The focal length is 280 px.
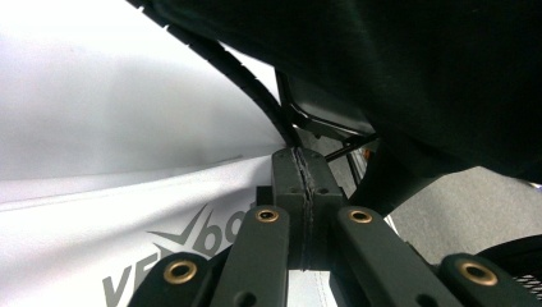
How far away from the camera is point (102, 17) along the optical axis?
20.1 centimetres

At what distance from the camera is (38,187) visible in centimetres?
9.9

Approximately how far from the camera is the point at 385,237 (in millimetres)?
64

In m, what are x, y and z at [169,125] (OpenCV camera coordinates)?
(-0.061, -0.016, 0.167)

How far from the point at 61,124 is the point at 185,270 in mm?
125

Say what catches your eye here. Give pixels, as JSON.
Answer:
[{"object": "white fabric", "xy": [128, 243]}]

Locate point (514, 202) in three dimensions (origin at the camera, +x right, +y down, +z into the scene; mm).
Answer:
(1564, 318, 1754)

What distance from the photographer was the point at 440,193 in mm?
1456

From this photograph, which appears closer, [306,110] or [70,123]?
[70,123]

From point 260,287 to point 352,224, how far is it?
0.029m

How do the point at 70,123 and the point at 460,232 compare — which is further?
the point at 460,232

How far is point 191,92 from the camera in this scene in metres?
0.192

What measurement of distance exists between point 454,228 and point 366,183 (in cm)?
131.7

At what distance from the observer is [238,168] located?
145mm

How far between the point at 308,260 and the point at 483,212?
1.880 meters

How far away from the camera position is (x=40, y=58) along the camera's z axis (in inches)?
6.19

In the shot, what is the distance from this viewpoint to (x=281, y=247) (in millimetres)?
62

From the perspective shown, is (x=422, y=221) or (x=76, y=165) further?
(x=422, y=221)
